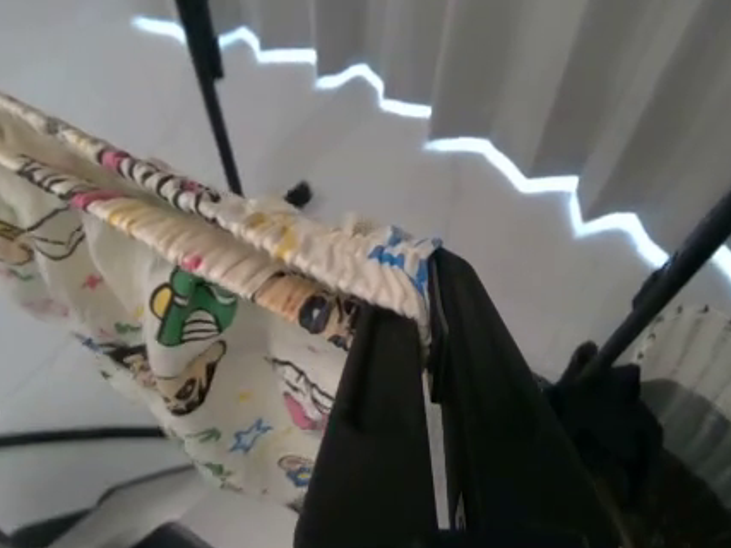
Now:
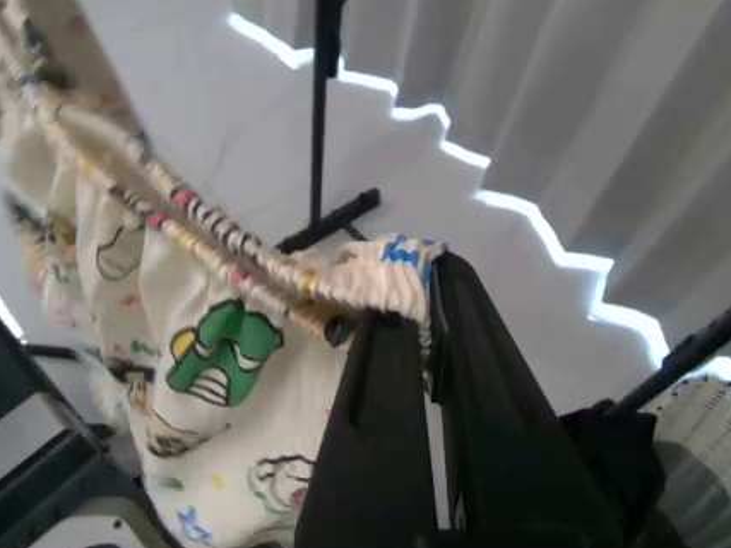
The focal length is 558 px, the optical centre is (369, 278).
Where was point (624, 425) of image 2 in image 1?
[606, 381]
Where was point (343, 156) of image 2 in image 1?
[276, 141]
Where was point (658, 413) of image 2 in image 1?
[640, 361]
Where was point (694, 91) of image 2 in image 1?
[620, 0]
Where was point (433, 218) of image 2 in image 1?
[382, 186]
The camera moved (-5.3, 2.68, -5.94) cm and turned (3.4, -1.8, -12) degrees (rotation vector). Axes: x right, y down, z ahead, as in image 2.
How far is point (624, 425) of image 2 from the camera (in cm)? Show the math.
Same point in image 1: (606, 381)
Lens distortion: small
Corrected for the turn = (606, 381) rotated by (-3.4, 1.8, 12) degrees = (600, 468)
Shift in y = 468 - 425 = 43 px
Pixels from centre = 468 - 278 = 190 px
Depth = (focal length * move down - pixels from centre * move ahead) / shift = (558 * 2.68 - 190 * (-5.94)) / 43 = (1495.44 - (-1128.6)) / 43 = 2624.04 / 43 = 61.0 cm
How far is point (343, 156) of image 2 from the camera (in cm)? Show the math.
Same point in image 1: (276, 141)
Lens distortion: small
Corrected for the turn = (276, 141) rotated by (-3.4, 1.8, 12) degrees = (321, 162)
Shift in x = 321 - 343 = -22 px
Pixels from centre = 321 - 369 = -48 px
Depth = (focal length * move right - pixels from centre * move ahead) / shift = (558 * (-5.3) - (-48) * (-5.94)) / (-22) = (-2957.4 - 285.12) / (-22) = -3242.52 / (-22) = 147.4 cm
